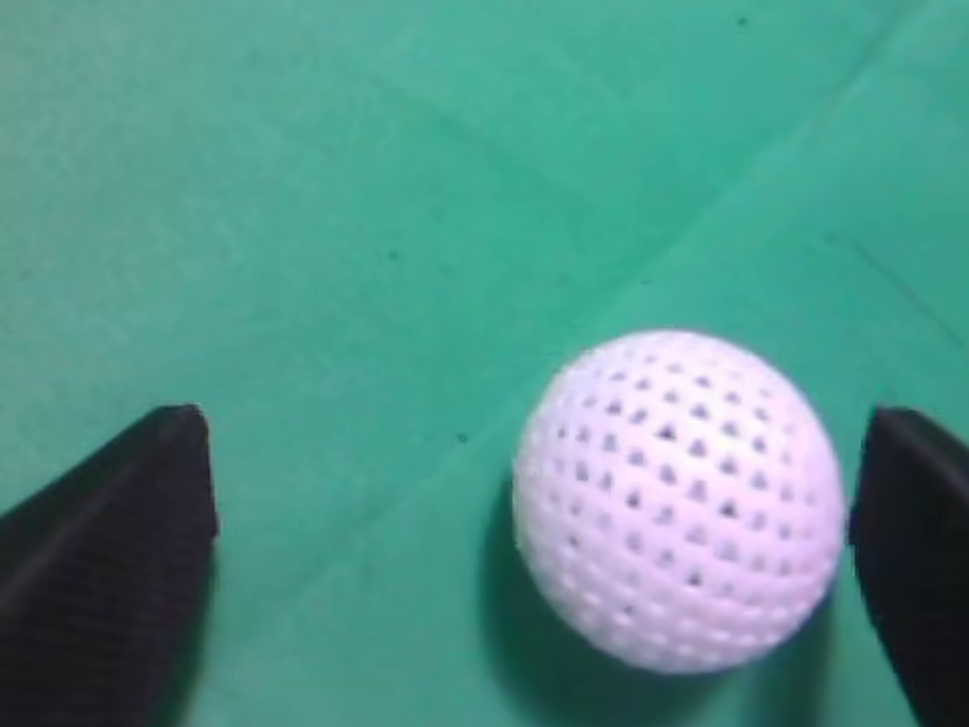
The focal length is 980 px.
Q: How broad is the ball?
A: 3.9 cm
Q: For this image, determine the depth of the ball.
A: 10.8 cm
